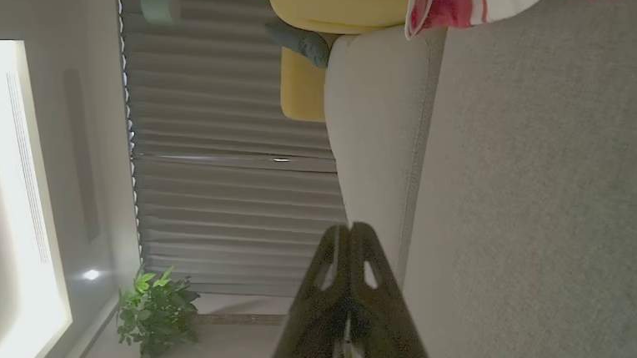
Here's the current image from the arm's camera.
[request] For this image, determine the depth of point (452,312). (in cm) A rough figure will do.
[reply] Roughly 29 cm.
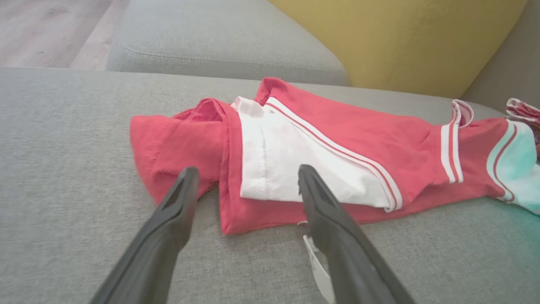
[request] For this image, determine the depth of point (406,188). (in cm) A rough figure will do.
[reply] Roughly 21 cm.
